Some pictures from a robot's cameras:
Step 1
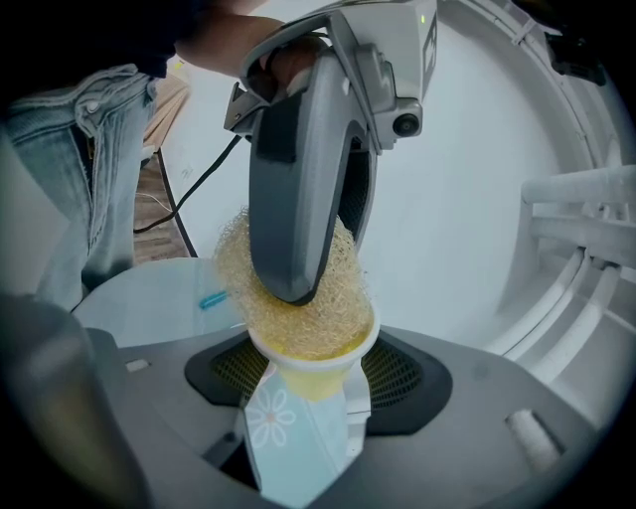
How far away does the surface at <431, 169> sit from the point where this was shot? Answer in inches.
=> From the lens, the surface at <431, 169> is about 19.7 in away.
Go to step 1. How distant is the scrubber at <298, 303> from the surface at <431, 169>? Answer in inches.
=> The direct distance between the surface at <431, 169> and the scrubber at <298, 303> works out to 30.2 in.
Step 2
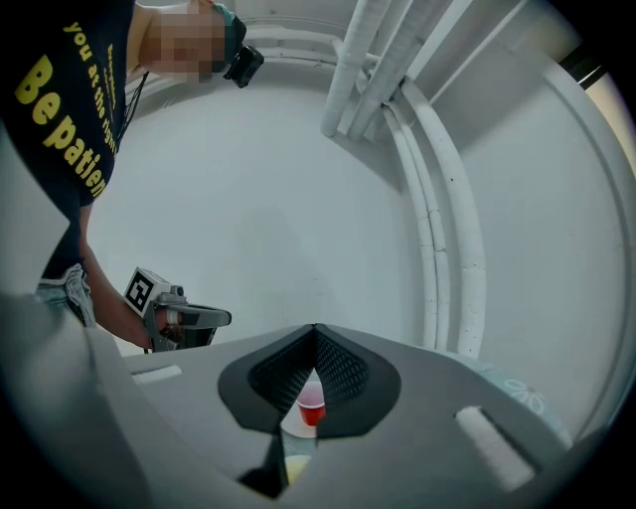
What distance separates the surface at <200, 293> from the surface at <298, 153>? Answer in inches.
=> The distance separating the surface at <200, 293> and the surface at <298, 153> is roughly 39.3 in.
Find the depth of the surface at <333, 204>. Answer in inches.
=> In this image, the depth of the surface at <333, 204> is roughly 33.1 in.
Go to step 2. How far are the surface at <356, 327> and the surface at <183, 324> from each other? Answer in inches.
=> The distance of the surface at <356, 327> from the surface at <183, 324> is about 31.1 in.
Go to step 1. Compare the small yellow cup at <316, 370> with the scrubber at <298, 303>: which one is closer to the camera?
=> Depth-wise, of the small yellow cup at <316, 370> and the scrubber at <298, 303>, the nearer is the small yellow cup.
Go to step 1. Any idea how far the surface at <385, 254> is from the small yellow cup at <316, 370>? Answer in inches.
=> Between the surface at <385, 254> and the small yellow cup at <316, 370>, the distance is 26.1 in.
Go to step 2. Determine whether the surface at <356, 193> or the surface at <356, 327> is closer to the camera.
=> Between the surface at <356, 193> and the surface at <356, 327>, the one that comes first in depth is the surface at <356, 327>.
